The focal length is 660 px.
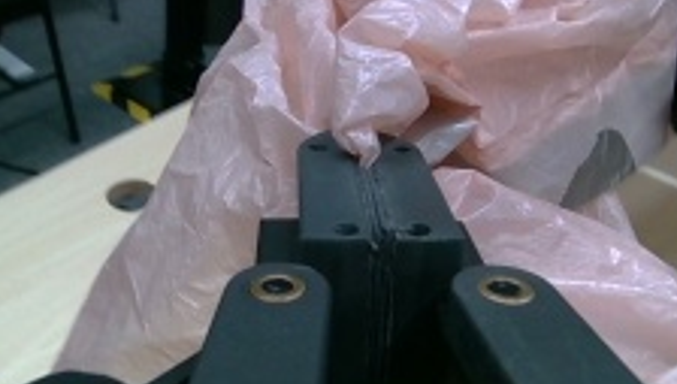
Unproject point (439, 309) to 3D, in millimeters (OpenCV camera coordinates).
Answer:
(12, 14, 81)

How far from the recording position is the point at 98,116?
1.803m

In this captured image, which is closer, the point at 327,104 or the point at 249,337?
the point at 249,337

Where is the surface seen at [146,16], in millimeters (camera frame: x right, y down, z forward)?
(-700, -638, 2318)

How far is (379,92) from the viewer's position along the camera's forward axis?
0.359 feet

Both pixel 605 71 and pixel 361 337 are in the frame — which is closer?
pixel 361 337

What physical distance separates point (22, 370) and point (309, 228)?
0.456 meters

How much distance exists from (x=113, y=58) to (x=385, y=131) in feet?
6.933

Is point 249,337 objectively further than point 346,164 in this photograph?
No

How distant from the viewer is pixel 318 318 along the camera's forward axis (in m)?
0.068

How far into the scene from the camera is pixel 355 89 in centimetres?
10.9

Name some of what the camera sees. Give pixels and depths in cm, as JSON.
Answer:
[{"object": "pink plastic bag", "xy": [460, 19], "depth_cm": 12.0}]

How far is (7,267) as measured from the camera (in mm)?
533

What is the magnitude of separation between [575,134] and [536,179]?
1.2 centimetres

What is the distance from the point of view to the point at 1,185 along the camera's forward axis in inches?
60.29

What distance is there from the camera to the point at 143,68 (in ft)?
6.609

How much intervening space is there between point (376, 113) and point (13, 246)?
534 mm

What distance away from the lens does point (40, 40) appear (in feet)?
6.661
